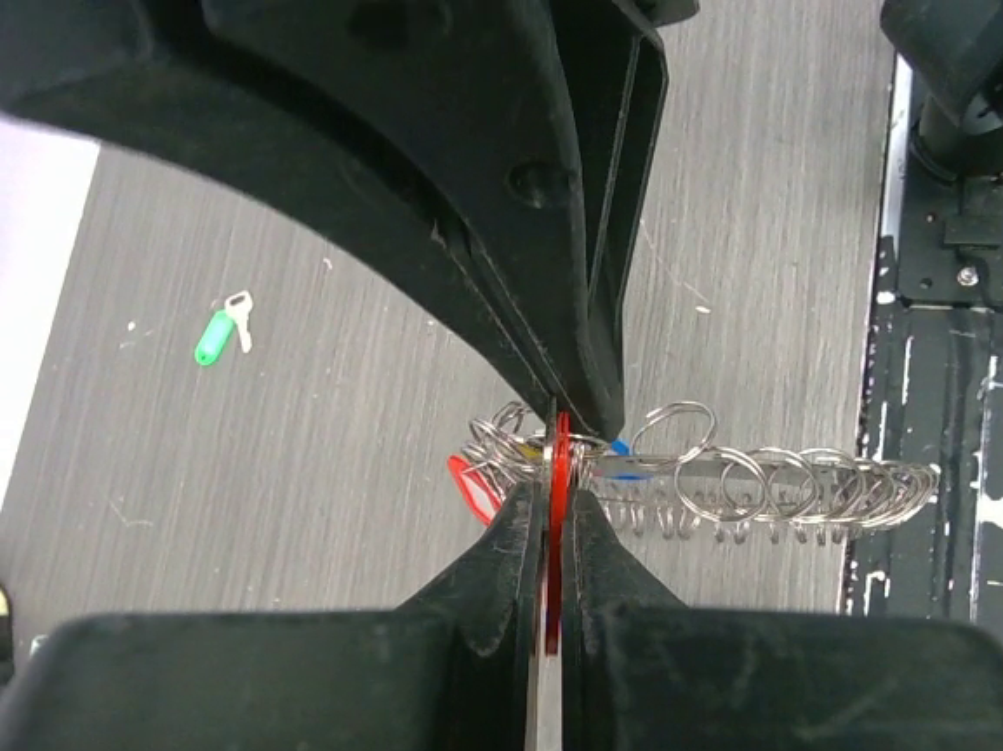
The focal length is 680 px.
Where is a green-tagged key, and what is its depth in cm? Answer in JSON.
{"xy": [218, 331], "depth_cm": 56.0}
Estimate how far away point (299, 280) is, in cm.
54.4
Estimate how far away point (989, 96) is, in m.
0.291
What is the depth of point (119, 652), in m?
0.033
